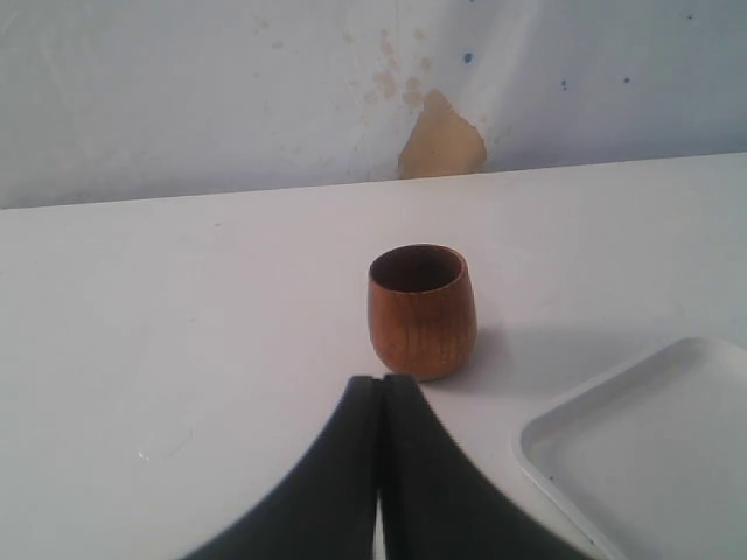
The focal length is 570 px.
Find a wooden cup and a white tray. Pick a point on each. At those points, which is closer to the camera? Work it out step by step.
Wooden cup: pixel (421, 302), depth ≈ 35.8 cm
White tray: pixel (639, 454), depth ≈ 32.3 cm
Comparison: 32.3 < 35.8
Closer to the camera: white tray
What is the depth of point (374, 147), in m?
0.72
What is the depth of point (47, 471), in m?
0.37
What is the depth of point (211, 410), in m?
0.40
